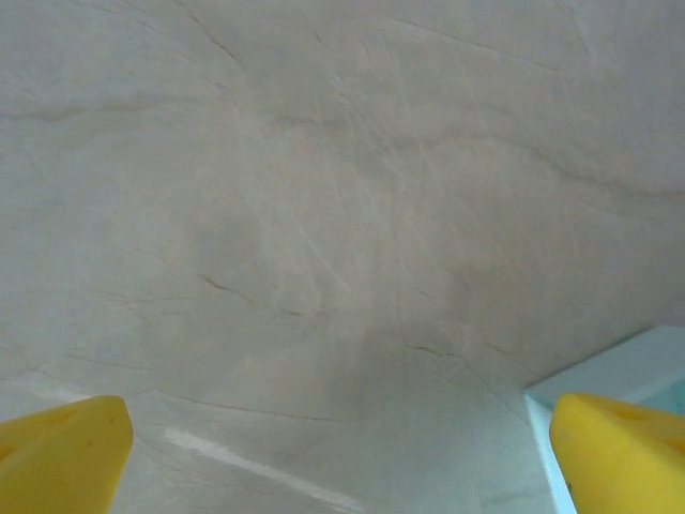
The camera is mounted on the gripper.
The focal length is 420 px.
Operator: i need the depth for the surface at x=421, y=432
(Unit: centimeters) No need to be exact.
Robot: That's 22 centimeters.
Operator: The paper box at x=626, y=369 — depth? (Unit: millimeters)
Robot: Depth: 226 millimeters.
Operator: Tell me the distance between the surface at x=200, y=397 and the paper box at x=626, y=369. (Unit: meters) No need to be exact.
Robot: About 0.22 meters.
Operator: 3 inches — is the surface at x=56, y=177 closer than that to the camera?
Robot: No
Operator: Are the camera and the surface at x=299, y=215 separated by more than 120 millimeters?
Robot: Yes
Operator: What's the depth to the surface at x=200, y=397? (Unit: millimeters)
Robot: Approximately 191 millimeters.
